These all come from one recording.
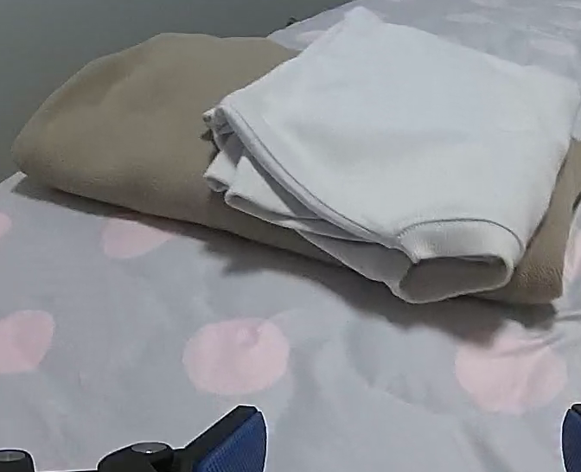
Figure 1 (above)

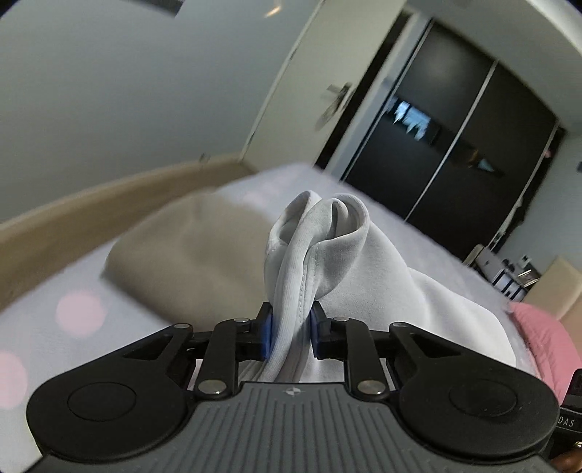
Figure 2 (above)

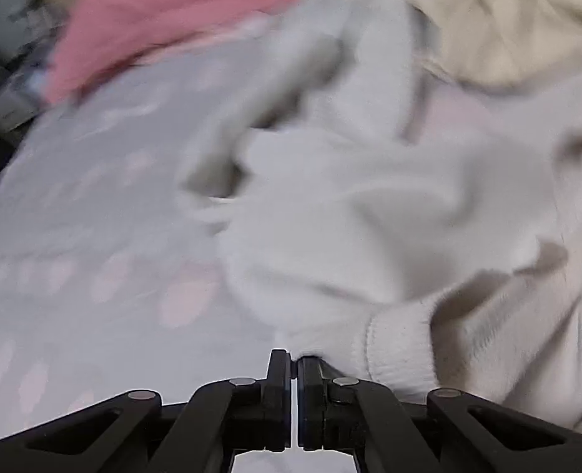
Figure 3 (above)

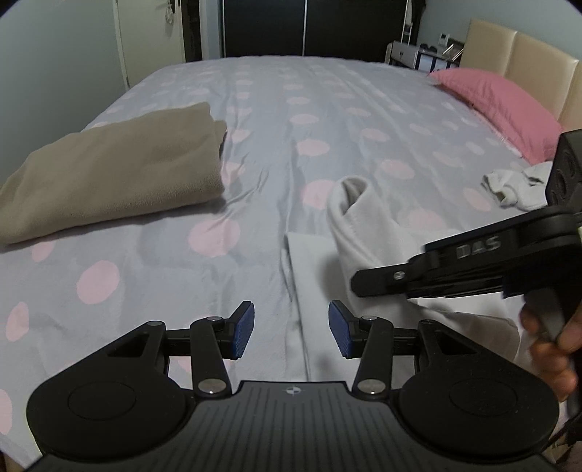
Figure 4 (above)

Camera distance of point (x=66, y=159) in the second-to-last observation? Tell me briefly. Somewhere near 871 mm.
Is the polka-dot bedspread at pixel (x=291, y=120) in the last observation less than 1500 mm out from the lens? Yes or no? yes
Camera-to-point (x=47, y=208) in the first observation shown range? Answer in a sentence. Its depth is about 621 mm.
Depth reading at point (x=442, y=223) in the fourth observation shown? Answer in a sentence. The camera is 407 mm from point (x=442, y=223) in the fourth observation shown.
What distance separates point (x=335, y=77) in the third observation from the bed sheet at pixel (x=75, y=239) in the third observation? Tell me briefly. approx 427 mm
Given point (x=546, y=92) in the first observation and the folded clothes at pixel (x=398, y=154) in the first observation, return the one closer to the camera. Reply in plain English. The folded clothes at pixel (x=398, y=154) in the first observation, I think.
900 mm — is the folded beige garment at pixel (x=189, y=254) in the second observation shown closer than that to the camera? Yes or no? yes
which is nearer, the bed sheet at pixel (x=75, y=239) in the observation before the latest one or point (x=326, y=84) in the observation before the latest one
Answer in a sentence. Point (x=326, y=84) in the observation before the latest one sits closer.
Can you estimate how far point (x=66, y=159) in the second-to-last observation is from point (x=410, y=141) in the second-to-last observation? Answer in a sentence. I get 773 mm.
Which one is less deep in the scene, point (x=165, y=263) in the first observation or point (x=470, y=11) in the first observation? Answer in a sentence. That would be point (x=165, y=263) in the first observation.
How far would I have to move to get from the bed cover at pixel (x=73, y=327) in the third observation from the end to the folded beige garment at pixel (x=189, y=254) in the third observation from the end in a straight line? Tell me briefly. About 208 mm apart.
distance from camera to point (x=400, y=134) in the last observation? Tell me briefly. Approximately 629 mm.
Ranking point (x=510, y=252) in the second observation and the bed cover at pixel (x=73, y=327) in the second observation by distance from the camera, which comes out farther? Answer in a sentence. Point (x=510, y=252) in the second observation is deeper.
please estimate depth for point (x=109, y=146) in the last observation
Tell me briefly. Roughly 374 mm from the viewpoint.
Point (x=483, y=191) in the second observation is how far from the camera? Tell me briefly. Close to 2050 mm.
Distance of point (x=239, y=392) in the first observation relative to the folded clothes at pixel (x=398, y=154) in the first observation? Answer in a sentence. That's roughly 221 mm.
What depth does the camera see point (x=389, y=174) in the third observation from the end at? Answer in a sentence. It's roughly 2267 mm from the lens.
